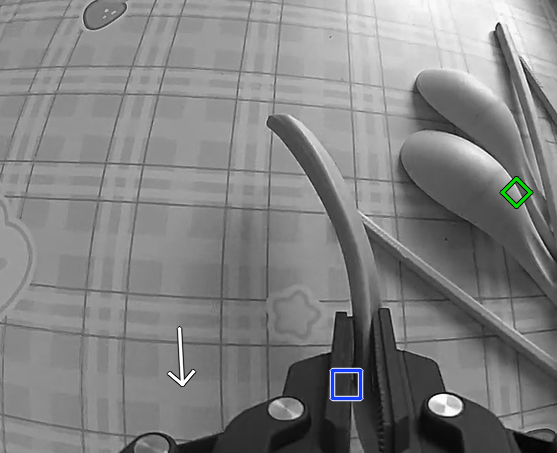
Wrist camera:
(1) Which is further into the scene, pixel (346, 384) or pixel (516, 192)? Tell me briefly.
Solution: Probably pixel (516, 192).
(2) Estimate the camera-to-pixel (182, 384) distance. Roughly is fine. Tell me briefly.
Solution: About 139 millimeters from the camera.
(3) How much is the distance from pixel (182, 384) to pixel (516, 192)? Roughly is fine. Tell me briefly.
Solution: 153 millimeters
